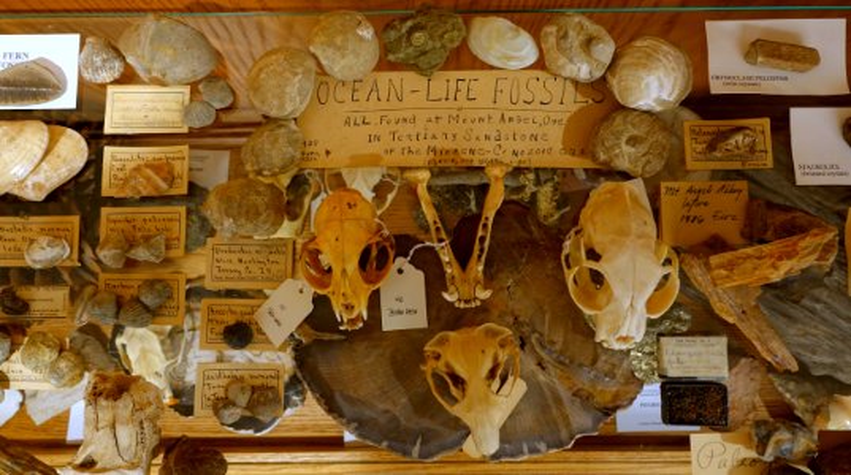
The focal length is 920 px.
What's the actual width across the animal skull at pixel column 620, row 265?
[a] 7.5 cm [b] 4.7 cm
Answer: [a]
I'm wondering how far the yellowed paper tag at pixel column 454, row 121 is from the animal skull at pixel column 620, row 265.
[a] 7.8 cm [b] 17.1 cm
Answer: [b]
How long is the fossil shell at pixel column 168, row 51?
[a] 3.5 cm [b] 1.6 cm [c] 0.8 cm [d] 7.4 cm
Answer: [d]
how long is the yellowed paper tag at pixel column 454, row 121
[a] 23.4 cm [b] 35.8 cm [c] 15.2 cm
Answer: [a]
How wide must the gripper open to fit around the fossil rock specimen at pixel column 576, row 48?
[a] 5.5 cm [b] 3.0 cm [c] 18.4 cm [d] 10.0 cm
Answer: [a]
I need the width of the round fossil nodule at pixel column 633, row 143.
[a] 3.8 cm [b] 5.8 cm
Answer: [b]
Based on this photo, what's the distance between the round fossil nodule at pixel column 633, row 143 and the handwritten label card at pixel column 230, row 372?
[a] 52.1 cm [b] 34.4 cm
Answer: [b]
